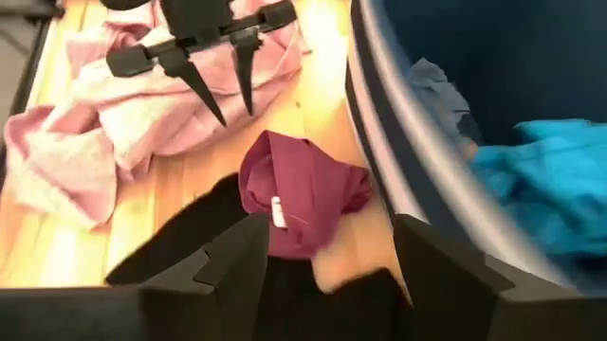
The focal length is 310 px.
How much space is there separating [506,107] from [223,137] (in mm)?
415

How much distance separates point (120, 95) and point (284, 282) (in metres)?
0.30

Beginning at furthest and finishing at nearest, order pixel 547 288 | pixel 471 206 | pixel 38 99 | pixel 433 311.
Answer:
pixel 38 99 > pixel 471 206 > pixel 433 311 > pixel 547 288

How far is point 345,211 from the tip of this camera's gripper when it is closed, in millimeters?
305

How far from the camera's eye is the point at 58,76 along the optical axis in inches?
18.73

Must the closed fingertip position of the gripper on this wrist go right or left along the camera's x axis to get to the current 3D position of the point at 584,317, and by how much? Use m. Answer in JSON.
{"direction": "right", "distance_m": 0.029}

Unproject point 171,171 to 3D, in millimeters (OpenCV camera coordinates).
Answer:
(-185, -2, 425)

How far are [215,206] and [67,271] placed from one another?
0.610ft

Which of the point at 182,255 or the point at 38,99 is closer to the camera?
the point at 182,255

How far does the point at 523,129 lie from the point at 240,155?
365 millimetres

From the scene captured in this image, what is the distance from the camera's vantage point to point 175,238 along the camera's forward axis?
15.12 inches

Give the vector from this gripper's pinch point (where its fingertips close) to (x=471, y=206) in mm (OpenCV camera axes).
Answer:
(89, 1, 74)

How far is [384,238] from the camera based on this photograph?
0.41m

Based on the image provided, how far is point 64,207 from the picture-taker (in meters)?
0.39

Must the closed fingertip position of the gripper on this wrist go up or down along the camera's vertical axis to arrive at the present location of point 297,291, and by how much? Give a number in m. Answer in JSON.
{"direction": "down", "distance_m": 0.111}

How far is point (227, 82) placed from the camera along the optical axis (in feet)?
1.43

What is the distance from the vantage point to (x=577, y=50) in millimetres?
346

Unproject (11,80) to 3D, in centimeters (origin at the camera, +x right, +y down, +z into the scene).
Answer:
(-44.8, -14.4, 46.7)

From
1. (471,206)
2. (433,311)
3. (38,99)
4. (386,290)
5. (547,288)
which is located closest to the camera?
(547,288)

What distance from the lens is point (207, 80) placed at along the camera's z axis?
1.382 ft

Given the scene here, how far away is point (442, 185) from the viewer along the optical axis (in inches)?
8.05

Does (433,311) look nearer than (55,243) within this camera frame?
Yes

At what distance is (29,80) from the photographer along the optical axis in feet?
1.53

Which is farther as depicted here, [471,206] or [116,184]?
[116,184]

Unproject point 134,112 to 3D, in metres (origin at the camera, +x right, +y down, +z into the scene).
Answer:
(-0.211, -0.076, 0.378)

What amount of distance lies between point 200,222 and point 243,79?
19.0 centimetres

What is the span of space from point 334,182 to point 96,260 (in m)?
0.30
